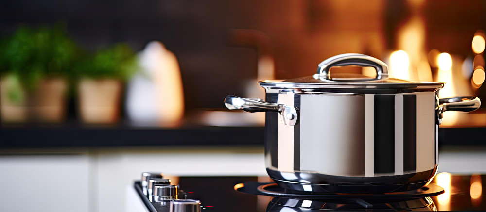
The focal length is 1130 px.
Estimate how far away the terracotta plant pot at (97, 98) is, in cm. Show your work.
Edges: (99, 79), (99, 123)
Actual size ≈ 15.0 cm
Size in pixels = 123 - 79 = 44 px
Distance from the camera = focal length × actual size / size in pixels = 1130 × 15.0 / 44 = 385.2 cm
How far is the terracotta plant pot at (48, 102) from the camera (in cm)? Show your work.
Edges: (48, 77), (48, 122)
Actual size ≈ 15.1 cm
Size in pixels = 122 - 77 = 45 px
Distance from the camera = focal length × actual size / size in pixels = 1130 × 15.1 / 45 = 379.2 cm
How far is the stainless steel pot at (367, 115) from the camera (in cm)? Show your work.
Edges: (224, 103), (480, 103)
Actual size ≈ 32.3 cm
Size in pixels = 480 - 224 = 256 px
Distance from the camera = focal length × actual size / size in pixels = 1130 × 32.3 / 256 = 142.6 cm
